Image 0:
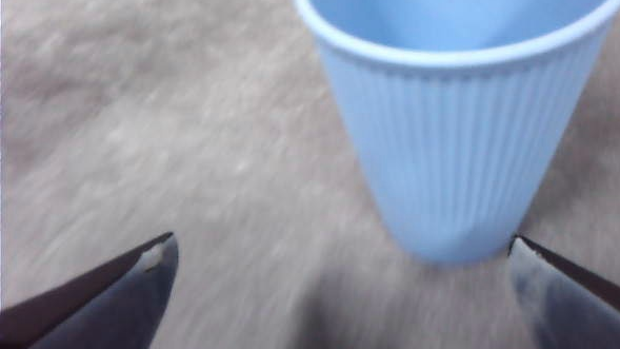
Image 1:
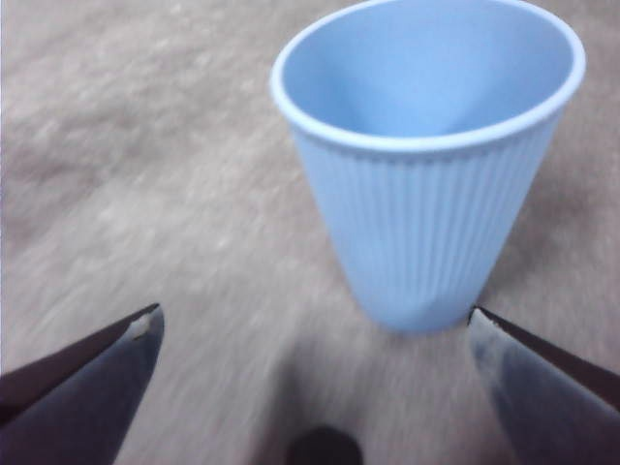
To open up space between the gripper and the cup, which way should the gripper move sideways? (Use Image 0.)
left
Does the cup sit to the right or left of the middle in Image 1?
right
